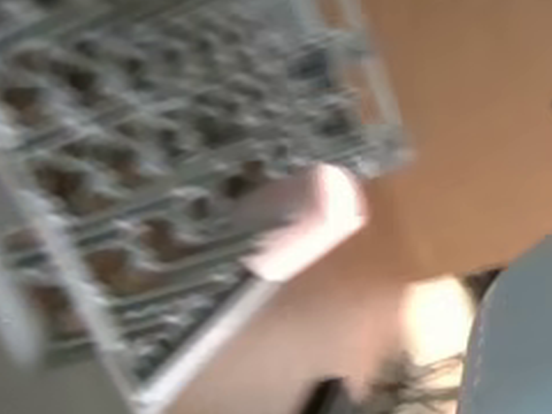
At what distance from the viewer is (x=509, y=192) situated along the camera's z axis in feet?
3.036

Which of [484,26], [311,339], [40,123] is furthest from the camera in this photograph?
[484,26]

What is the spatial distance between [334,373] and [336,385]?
0.019 metres

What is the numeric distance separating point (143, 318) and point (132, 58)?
0.196m

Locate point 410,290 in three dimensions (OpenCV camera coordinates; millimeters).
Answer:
(174, 108, 955)

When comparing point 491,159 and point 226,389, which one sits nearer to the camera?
point 226,389

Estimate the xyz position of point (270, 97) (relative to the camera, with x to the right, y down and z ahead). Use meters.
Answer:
(-0.002, -0.099, 0.717)

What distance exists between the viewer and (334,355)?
0.735 meters

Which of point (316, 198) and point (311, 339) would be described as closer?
point (316, 198)

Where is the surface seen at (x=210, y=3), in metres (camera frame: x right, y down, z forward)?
(-0.050, -0.168, 0.668)

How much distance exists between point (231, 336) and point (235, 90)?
0.212 metres

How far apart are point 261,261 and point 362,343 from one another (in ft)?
0.848

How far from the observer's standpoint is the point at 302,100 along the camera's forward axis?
0.746 meters

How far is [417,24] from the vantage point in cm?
90.3

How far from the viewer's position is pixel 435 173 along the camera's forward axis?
0.957 m

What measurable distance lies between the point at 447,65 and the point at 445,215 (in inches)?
7.67

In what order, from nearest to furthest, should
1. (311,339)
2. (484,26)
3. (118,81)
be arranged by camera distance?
(118,81) → (311,339) → (484,26)

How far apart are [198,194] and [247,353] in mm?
133

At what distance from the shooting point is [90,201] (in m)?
0.499

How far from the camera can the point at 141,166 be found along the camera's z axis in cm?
54.2

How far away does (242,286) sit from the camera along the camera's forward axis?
0.579 meters

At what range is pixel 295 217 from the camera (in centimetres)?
56.1

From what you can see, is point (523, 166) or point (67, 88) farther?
point (523, 166)
